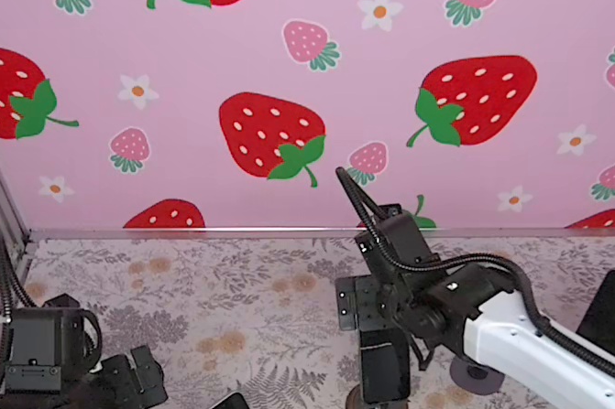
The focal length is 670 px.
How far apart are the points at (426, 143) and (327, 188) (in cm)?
19.0
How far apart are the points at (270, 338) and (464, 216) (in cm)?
44.8
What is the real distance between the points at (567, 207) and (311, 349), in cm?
56.5
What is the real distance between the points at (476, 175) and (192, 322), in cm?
55.3
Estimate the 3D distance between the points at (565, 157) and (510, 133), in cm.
12.0
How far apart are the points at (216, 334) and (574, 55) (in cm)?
70.4
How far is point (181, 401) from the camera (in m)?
1.01
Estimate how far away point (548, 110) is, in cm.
108.2
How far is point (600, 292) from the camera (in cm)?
95.2
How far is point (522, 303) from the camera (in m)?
0.60
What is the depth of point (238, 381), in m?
1.04
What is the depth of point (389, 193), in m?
1.20
